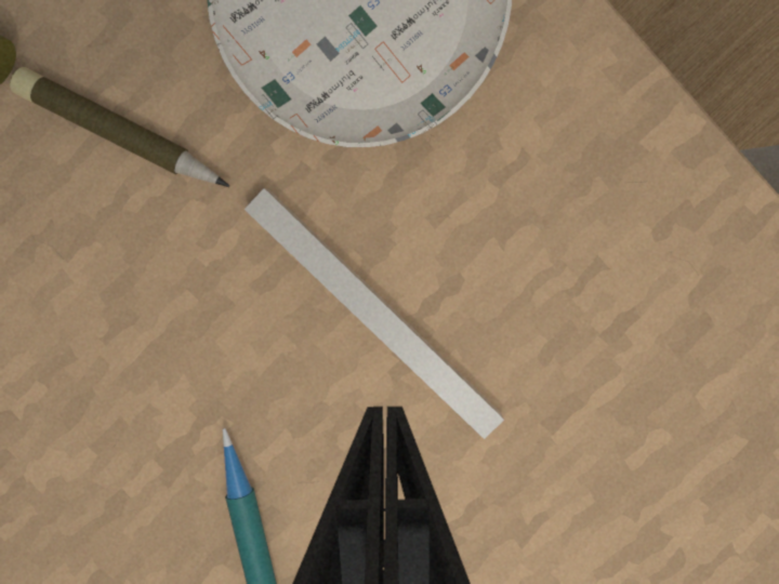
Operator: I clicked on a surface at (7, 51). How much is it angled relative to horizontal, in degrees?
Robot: 90
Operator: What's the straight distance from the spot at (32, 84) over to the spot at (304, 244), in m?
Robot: 0.167
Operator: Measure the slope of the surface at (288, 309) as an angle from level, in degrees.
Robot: 0
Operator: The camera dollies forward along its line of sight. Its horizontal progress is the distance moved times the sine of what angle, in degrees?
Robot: 8
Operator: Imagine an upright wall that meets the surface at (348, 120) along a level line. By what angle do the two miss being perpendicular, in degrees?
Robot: 33
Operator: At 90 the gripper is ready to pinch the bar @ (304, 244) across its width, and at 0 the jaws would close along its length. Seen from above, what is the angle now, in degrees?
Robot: 46
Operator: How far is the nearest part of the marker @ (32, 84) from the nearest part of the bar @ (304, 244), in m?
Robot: 0.015
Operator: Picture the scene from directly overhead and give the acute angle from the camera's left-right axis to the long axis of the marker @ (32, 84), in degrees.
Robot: 27
